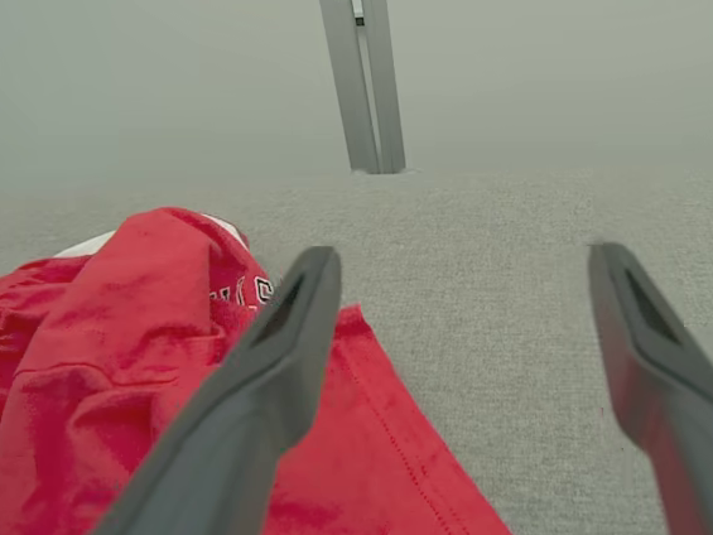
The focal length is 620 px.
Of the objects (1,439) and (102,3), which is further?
(102,3)

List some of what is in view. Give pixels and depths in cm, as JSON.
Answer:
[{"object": "garment", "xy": [138, 419], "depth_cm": 25.2}]

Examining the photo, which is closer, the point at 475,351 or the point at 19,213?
the point at 475,351

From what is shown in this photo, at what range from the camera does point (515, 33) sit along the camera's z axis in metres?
0.696

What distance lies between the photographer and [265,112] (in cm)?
83.0

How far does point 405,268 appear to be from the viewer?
1.213 ft

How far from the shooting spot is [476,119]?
765mm

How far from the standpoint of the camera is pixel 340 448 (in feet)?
0.808

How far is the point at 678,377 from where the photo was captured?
0.076 m

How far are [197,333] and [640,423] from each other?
0.722 ft

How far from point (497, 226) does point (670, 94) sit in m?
0.437

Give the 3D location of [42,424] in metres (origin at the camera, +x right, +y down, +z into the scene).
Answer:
(-0.115, 0.058, 0.253)

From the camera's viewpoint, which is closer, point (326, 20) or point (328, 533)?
point (328, 533)

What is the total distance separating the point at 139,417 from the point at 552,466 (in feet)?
0.520

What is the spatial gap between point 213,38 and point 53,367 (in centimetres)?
62.9

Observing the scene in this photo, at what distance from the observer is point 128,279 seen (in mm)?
287

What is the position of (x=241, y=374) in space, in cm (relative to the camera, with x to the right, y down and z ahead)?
(-1.4, 1.4, 8.4)

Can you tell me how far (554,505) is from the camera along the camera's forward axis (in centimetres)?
23.1
